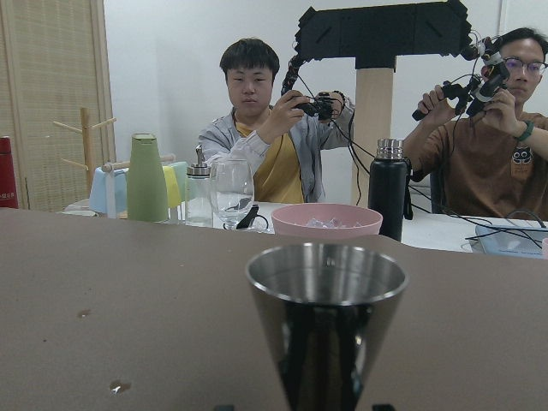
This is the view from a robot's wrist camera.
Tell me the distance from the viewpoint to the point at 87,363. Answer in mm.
263
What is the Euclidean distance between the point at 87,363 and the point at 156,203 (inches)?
17.6
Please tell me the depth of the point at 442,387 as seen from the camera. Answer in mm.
243
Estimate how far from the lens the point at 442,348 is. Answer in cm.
28.5
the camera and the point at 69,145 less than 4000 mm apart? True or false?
true
